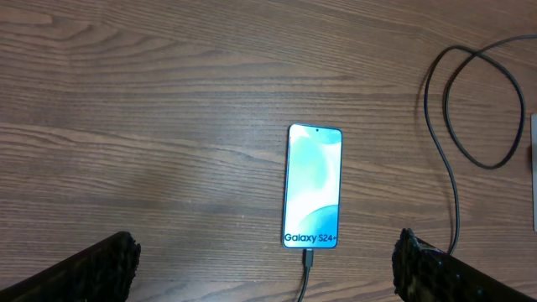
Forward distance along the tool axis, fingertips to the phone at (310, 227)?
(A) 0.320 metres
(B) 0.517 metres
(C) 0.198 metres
(C) 0.198 metres
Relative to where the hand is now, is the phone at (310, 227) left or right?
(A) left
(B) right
(B) right
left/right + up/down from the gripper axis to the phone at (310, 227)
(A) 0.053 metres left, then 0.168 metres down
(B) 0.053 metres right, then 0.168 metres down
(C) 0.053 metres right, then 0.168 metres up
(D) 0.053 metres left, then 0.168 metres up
(B) 0.053 metres right, then 0.168 metres down
